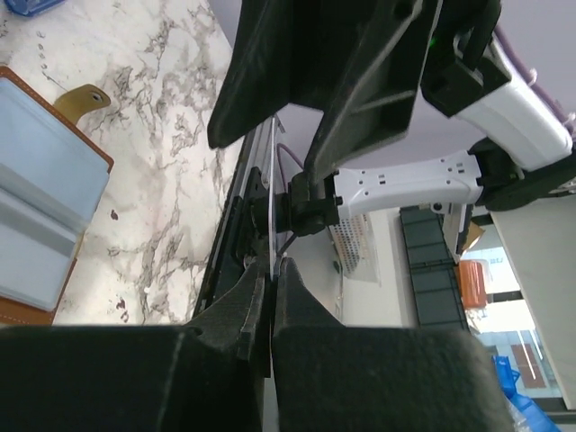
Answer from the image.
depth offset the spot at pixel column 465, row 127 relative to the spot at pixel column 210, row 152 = 26.9 cm
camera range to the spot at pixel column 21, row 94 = 24.7 cm
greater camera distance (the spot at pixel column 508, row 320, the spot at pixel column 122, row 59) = the spot at pixel column 508, row 320
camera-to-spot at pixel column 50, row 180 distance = 25.4 cm
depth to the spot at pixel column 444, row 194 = 47.3 cm
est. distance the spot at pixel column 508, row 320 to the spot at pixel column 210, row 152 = 281.7 cm
